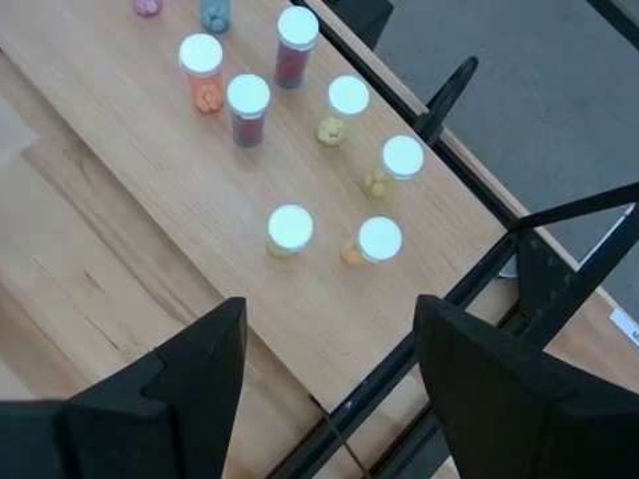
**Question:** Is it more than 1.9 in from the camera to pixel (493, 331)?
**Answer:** yes

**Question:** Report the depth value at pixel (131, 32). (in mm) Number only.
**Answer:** 321

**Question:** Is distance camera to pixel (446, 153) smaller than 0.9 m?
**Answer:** yes

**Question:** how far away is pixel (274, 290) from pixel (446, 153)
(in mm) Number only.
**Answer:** 191

